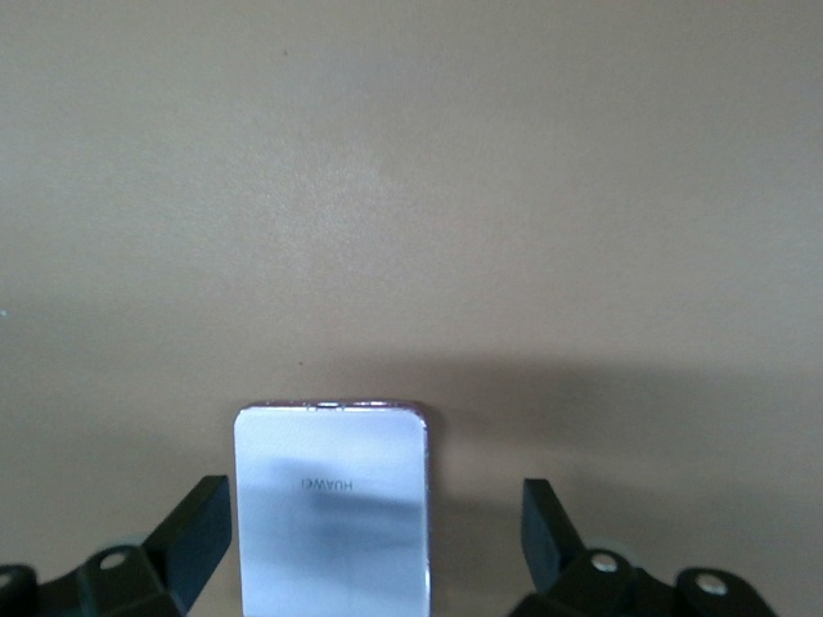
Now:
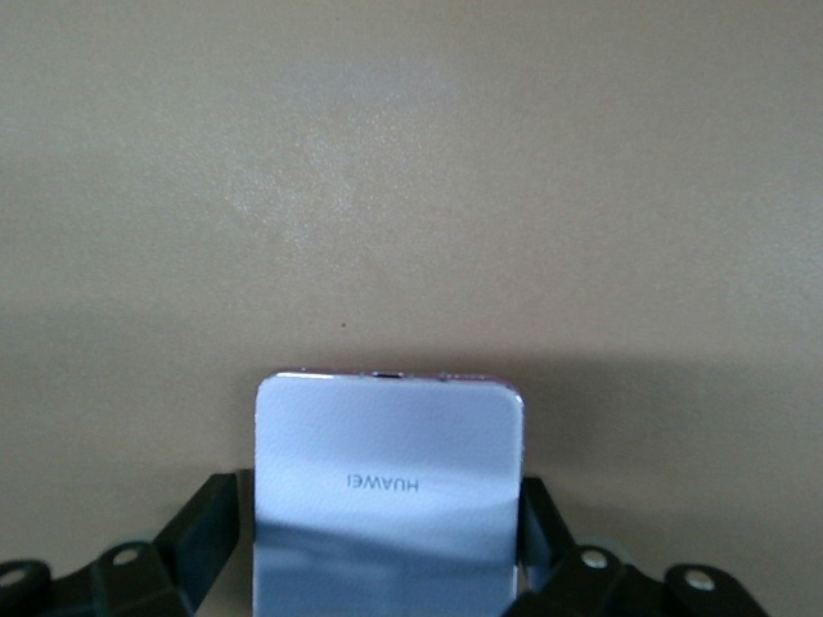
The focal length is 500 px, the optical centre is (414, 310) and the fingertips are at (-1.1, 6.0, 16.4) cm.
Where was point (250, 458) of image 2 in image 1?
[232, 466]
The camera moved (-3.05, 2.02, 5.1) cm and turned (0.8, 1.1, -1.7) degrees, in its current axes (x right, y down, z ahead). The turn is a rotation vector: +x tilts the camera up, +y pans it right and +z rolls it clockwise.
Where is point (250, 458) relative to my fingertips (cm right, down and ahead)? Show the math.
Same point in image 1: (232, 466)
Lens distortion: small
Corrected for the turn = (232, 466) rotated by (-0.8, -1.1, 1.7) degrees = (215, 469)
Parallax in x = 215 - 250 = -35 px
Pixels from centre = 215 - 414 = -199 px
Depth = (focal length * move right - pixels from centre * move ahead) / parallax = (500 * (-3.05) - (-199) * 5.1) / (-35) = (-1525 - (-1014.9)) / (-35) = -510.1 / (-35) = 14.6 cm
Right of the camera = (x - centre x) * depth / focal length = (250 - 414) * 14.6 / 500 = -4.8 cm
Down from the camera = (y - centre y) * depth / focal length = (458 - 310) * 14.6 / 500 = 4.3 cm
Offset = (right, down, depth) - fingertips = (-4.8, 4.3, 14.6) - (-1.1, 6.0, 16.4) = (-3.7, -1.7, -1.8) cm
Would closing now pinch that exact spot? no
